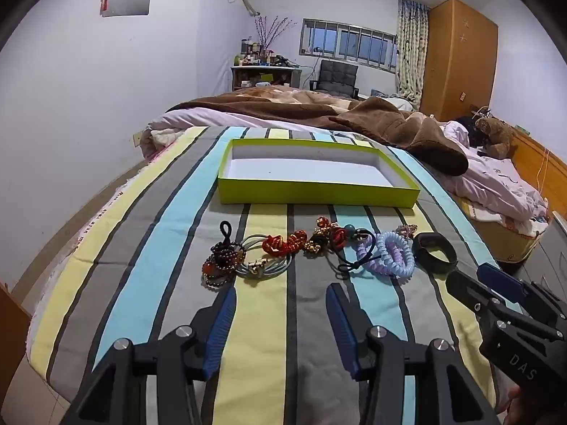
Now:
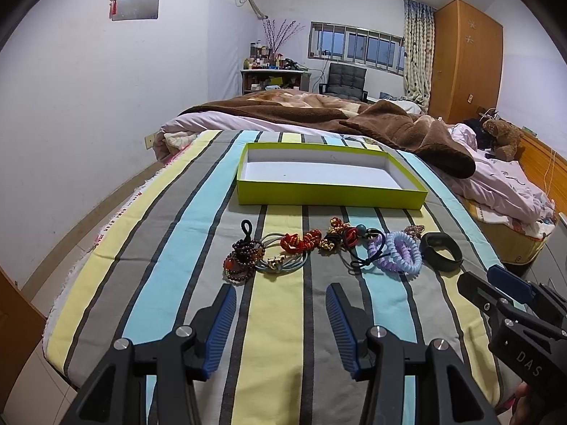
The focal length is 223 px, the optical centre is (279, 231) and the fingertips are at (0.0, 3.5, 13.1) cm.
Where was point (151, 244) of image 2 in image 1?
[129, 247]
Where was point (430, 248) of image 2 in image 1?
[423, 249]
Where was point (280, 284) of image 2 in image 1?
[261, 290]
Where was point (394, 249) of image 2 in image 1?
[385, 250]
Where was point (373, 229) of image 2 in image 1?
[362, 230]
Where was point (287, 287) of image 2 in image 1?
[269, 293]
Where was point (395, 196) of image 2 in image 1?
[386, 194]
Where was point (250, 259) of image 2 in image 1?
[229, 263]
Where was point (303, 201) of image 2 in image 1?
[289, 200]
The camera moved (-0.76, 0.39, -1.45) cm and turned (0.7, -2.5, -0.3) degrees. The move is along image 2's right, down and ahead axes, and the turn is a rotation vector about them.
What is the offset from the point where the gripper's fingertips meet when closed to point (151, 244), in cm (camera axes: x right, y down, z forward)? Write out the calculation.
Match in image 1: (129, 247)
Lens distortion: too large to triangulate
Depth ≈ 21.7 cm
Right of the camera ≈ -14.3 cm
Down from the camera ≈ 1.4 cm
From the fingertips = (right, down, depth) − fingertips = (-14.3, 1.4, 21.7) − (0.0, 3.5, 13.1) = (-14.3, -2.1, 8.6) cm
Is that point where the fingertips would close? no
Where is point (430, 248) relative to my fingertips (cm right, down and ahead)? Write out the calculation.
Match in image 1: (423, 249)
Lens distortion: too large to triangulate
Depth ≈ 21.1 cm
Right of the camera ≈ 17.1 cm
Down from the camera ≈ 1.9 cm
From the fingertips = (right, down, depth) − fingertips = (17.1, 1.9, 21.1) − (0.0, 3.5, 13.1) = (17.1, -1.6, 8.0) cm
Is that point where the fingertips would close? no
